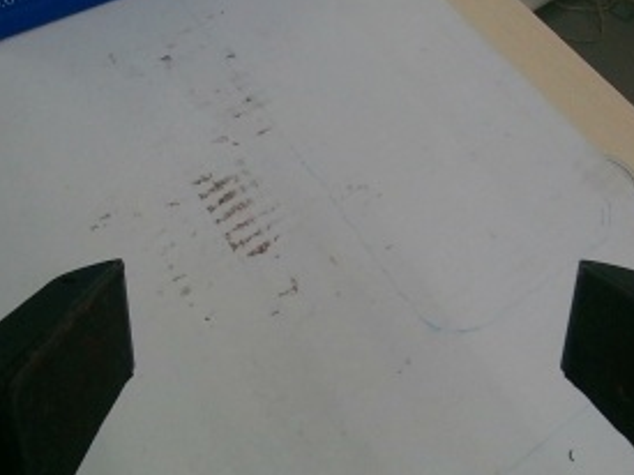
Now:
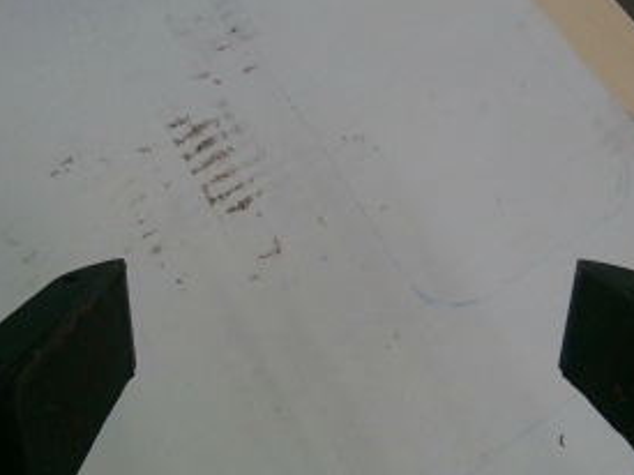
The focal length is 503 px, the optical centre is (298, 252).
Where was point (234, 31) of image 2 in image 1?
[248, 100]
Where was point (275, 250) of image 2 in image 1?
[293, 287]
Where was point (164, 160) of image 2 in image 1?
[191, 212]
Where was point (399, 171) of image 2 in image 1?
[401, 214]
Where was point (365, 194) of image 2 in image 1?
[371, 236]
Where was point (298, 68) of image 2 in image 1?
[306, 129]
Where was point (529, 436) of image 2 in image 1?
[539, 453]
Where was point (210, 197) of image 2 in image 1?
[233, 243]
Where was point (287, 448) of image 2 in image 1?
[311, 469]
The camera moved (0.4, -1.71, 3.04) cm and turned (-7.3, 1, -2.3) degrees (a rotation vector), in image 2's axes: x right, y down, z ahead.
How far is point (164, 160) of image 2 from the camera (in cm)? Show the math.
Same point in image 1: (191, 212)
Lens distortion: small
With the camera's turn undone = (191, 212) rotated by (7.3, -1, 2.3) degrees = (183, 142)
Disparity in x = 183 − 164 = 19 px
Pixels from centre = 183 − 298 = -115 px
Depth = (focal length × move right − pixels from centre × move ahead) / disparity = (503 × 0.4 − (-115) × 3.04) / 19 = (201.2 − (-349.6)) / 19 = 550.8 / 19 = 29.0 cm
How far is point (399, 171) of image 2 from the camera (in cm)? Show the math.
Same point in image 1: (401, 214)
Lens distortion: small
With the camera's turn undone = (401, 214) rotated by (7.3, -1, 2.3) degrees = (396, 153)
Disparity in y = 153 − 171 = -18 px
Pixels from centre = 153 − 252 = -99 px
Depth = (focal length × move down − pixels from centre × move ahead) / disparity = (503 × (-1.71) − (-99) × 3.04) / (-18) = (-860.13 − (-300.96)) / (-18) = -559.17 / (-18) = 31.1 cm
